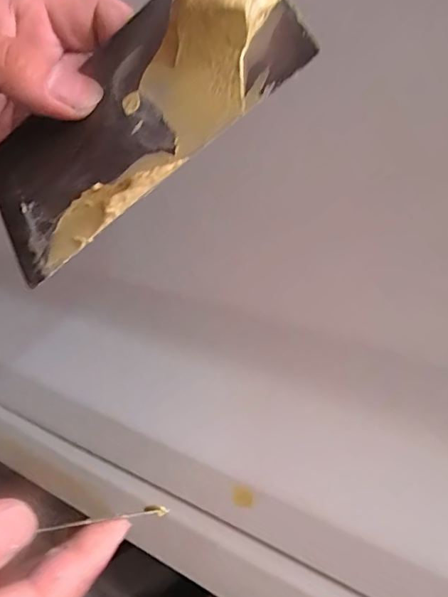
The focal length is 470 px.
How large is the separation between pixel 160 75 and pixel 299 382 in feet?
0.508

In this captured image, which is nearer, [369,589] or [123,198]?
[123,198]

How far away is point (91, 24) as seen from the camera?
19.2 centimetres

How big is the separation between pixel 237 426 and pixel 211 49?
178mm

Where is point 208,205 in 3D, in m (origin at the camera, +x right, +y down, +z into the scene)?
(-0.010, -0.057, 0.296)

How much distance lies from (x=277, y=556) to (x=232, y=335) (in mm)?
119

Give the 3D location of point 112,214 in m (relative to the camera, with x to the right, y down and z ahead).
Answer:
(-0.038, -0.029, 0.163)

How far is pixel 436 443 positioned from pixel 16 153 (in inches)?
8.69

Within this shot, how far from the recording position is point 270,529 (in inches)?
9.61

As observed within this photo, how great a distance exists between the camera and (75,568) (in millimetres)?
174

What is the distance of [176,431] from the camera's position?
27.6 centimetres

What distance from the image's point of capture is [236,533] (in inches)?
10.18

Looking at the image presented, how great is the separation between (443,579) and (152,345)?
19.2 cm

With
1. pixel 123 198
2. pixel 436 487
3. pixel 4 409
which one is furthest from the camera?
pixel 4 409

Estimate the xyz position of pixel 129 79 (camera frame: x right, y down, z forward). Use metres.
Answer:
(-0.035, -0.081, 0.179)

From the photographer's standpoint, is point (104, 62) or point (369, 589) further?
point (369, 589)

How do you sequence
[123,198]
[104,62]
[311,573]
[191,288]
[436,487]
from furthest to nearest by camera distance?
[191,288] > [311,573] > [436,487] > [104,62] > [123,198]

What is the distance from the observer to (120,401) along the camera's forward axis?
0.302m

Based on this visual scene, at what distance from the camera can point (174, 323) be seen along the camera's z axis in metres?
0.288

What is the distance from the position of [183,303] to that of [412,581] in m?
0.183

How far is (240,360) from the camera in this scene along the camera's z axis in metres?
0.256

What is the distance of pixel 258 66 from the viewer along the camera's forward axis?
157mm

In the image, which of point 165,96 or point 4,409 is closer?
point 165,96
